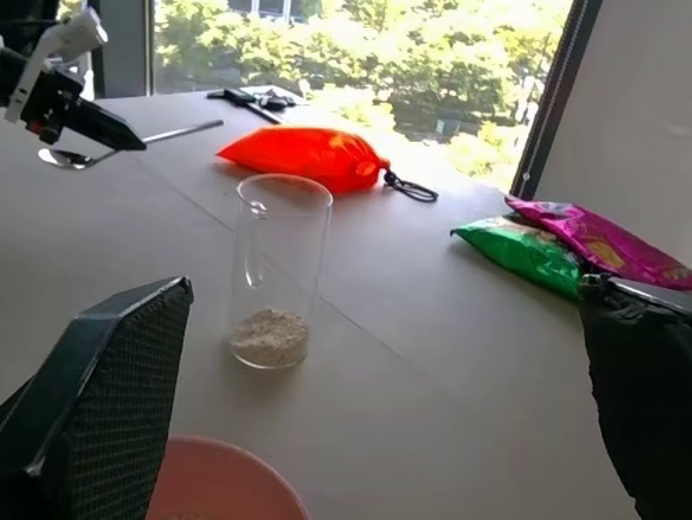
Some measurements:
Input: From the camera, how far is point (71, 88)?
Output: about 45.6 centimetres
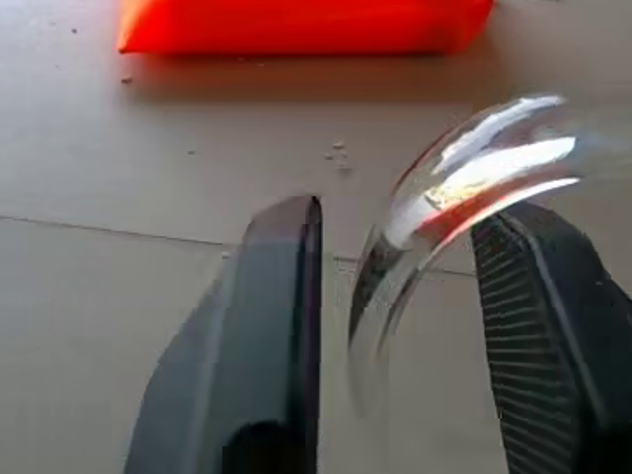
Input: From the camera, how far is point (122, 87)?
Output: about 25.0 centimetres
